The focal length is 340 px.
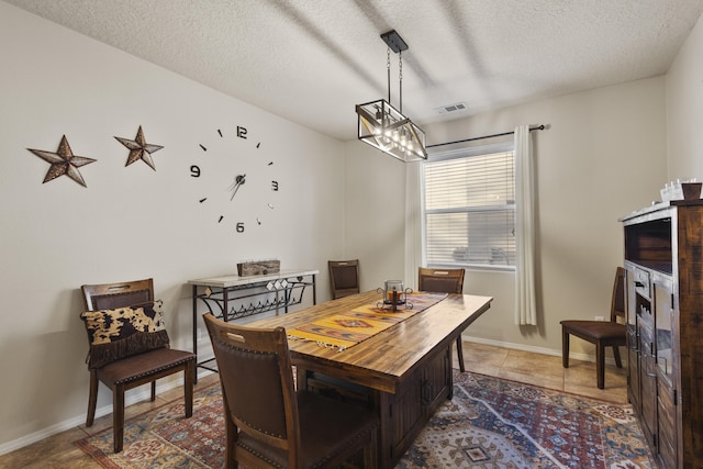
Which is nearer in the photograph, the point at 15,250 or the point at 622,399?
the point at 15,250

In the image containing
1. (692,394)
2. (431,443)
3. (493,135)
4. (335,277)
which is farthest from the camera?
(335,277)

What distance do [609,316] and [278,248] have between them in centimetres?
348

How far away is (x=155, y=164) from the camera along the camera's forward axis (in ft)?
9.21

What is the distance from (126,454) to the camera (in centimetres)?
196

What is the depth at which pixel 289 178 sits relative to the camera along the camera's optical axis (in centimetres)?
413

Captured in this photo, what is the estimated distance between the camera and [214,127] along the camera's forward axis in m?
3.27

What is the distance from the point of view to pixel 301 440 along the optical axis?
1.30 m

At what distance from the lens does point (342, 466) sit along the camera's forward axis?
173 cm

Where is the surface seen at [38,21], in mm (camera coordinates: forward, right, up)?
(2197, -2039, 1390)

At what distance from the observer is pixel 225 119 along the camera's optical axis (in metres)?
3.37

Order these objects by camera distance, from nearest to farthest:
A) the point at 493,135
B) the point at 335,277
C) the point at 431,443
the point at 431,443 → the point at 493,135 → the point at 335,277

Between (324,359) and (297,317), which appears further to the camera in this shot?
(297,317)

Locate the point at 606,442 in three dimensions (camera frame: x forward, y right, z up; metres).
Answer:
(2.00, 1.51, -1.23)

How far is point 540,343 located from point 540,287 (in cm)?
60

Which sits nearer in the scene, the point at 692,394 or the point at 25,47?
the point at 692,394

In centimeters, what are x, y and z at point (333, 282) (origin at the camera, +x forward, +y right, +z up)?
(455, -24, -65)

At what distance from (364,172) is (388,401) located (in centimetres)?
357

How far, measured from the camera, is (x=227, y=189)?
339 centimetres

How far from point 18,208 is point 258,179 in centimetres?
198

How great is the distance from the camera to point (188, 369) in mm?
2305

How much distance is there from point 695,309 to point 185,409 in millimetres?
2918

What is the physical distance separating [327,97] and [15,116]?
94.1 inches
